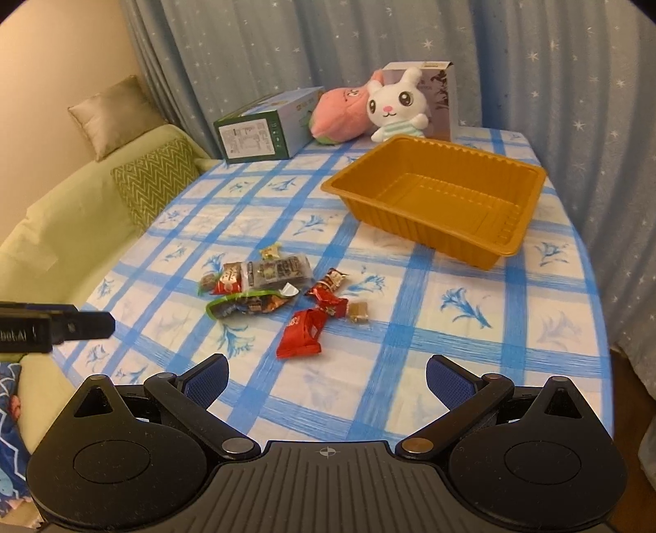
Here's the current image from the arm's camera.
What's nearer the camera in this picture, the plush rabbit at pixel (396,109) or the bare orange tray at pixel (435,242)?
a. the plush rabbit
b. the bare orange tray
b
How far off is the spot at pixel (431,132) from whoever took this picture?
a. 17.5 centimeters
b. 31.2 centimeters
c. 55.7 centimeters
c
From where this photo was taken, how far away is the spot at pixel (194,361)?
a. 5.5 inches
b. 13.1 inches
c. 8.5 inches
b
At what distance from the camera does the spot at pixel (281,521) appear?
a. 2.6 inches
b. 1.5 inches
b
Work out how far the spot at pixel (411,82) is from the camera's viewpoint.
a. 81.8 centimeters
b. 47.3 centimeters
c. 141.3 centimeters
b
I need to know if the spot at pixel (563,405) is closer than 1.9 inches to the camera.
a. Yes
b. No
b
